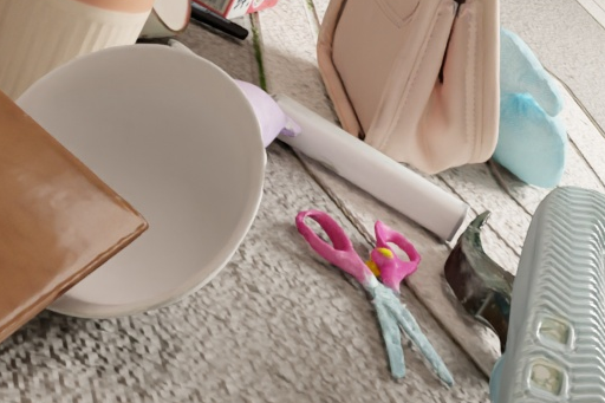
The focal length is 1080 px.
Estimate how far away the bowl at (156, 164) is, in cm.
45.4
